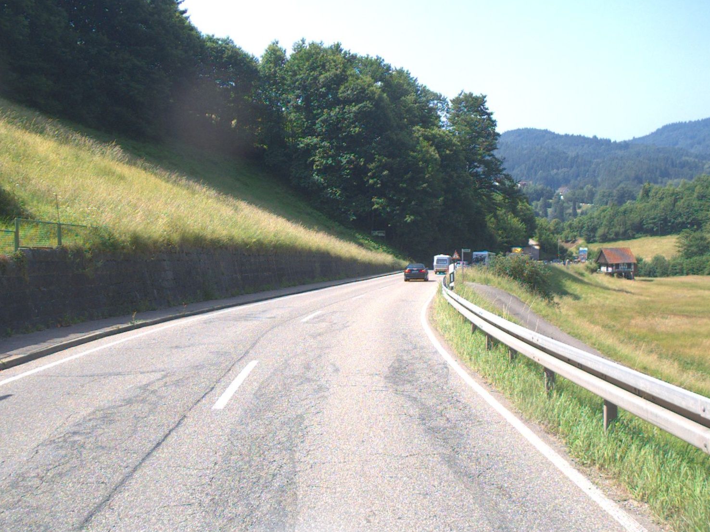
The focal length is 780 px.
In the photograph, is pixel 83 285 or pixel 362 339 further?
pixel 83 285

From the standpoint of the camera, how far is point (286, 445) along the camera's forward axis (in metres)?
6.68

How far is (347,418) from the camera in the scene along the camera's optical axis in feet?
25.1

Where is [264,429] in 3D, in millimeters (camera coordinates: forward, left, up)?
(7272, 848, -1463)

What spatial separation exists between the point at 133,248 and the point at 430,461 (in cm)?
1870

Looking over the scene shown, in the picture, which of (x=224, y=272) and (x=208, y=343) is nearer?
(x=208, y=343)

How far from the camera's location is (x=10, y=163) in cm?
2696

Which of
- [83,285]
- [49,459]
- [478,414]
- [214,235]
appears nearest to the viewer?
[49,459]

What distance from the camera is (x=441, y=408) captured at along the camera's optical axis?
8.28 m

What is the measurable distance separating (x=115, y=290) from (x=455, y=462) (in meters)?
17.1

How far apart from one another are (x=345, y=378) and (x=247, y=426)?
9.64 ft

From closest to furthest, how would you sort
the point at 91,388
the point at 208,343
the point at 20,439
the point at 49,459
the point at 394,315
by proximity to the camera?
the point at 49,459, the point at 20,439, the point at 91,388, the point at 208,343, the point at 394,315

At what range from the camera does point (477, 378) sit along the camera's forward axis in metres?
10.5

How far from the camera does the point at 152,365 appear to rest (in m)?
11.7

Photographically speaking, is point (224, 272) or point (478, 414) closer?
point (478, 414)

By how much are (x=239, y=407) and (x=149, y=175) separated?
3823 centimetres

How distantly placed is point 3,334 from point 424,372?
28.0 feet

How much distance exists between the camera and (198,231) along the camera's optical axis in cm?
2993

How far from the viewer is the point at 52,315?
17.4 metres

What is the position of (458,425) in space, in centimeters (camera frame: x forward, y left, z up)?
(749, -100, -146)

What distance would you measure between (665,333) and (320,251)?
4049 centimetres

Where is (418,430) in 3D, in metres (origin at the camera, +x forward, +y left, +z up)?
(7.18, -0.58, -1.45)

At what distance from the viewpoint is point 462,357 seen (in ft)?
40.9
